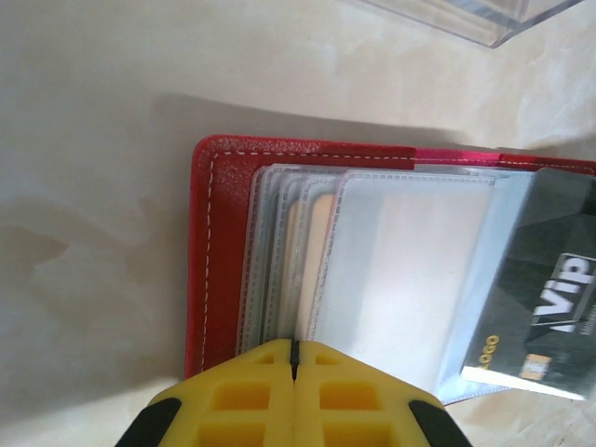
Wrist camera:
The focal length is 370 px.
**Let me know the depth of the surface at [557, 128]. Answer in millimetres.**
130 mm.

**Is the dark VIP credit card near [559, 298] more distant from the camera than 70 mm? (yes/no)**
Yes.

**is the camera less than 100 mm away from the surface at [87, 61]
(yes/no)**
Yes.

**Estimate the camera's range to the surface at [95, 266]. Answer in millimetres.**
77 mm.

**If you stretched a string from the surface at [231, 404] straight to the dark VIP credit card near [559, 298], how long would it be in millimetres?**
122 mm.

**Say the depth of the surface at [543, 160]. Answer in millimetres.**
128 mm.

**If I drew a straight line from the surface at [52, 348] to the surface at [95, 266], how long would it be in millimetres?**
21 mm.

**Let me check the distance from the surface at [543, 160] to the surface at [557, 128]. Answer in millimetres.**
13 mm.

